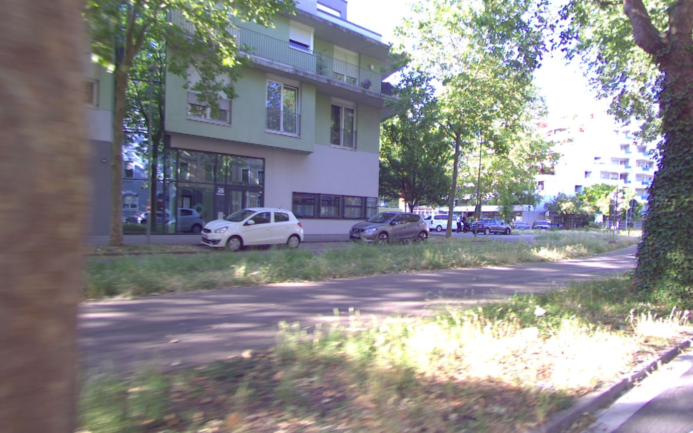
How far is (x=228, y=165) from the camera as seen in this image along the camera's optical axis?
2381 cm

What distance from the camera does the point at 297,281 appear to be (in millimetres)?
7500

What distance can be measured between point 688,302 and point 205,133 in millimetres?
17777

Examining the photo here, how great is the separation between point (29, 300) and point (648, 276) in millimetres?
9353

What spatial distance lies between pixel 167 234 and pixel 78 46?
18437 mm

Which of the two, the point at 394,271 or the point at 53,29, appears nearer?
the point at 53,29

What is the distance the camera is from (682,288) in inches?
274

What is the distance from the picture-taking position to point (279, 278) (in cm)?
756

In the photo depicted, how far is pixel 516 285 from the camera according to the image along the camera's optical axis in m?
7.89

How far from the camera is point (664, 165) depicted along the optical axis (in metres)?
7.74

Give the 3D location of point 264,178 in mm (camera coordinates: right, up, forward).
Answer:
(-4216, 1877, 22110)

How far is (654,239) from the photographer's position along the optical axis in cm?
748

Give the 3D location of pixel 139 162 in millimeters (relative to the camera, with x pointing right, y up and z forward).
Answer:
(-23656, 5937, 49617)

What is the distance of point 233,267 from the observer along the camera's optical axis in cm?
783

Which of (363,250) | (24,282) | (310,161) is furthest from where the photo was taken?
(310,161)

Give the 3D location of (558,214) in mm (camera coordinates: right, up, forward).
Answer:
(39072, 276, 78659)

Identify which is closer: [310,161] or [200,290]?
[200,290]

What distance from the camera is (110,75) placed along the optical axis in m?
1.86

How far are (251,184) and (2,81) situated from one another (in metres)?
23.0

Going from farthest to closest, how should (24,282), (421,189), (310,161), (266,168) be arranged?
(421,189)
(310,161)
(266,168)
(24,282)

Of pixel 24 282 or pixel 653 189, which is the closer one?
pixel 24 282

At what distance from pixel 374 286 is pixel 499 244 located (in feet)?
29.0

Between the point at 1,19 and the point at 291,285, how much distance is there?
19.1ft
